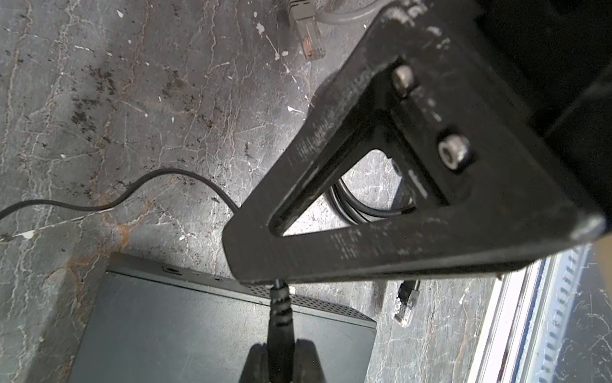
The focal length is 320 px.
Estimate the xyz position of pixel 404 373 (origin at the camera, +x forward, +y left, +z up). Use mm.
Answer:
(258, -74, -129)

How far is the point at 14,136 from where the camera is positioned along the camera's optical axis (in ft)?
0.44

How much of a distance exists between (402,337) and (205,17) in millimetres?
246

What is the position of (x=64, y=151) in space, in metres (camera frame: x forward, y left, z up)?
(0.144, 0.115, 0.018)

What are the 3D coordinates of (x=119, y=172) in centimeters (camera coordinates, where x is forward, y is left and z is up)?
(15.6, 9.5, 0.9)

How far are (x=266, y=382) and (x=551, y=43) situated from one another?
0.09m

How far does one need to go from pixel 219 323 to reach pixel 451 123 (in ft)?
0.45

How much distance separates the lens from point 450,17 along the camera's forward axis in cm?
7.7

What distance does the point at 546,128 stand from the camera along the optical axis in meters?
0.07

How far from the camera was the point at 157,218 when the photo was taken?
0.17 m

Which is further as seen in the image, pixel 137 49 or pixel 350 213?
pixel 350 213

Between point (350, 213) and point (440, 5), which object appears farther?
point (350, 213)

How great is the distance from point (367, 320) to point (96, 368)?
0.481ft

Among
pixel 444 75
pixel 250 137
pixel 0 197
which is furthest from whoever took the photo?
pixel 250 137

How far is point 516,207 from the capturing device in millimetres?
64

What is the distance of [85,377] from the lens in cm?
13.1

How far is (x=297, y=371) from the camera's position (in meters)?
0.08

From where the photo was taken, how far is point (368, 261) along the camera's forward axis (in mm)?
76

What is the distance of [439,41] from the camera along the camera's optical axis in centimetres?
7.7

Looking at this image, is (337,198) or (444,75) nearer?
(444,75)

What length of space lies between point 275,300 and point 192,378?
0.10m

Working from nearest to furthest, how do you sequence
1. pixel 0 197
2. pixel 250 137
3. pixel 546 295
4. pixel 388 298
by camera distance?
pixel 0 197 < pixel 250 137 < pixel 388 298 < pixel 546 295

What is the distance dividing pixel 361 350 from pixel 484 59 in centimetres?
17.6
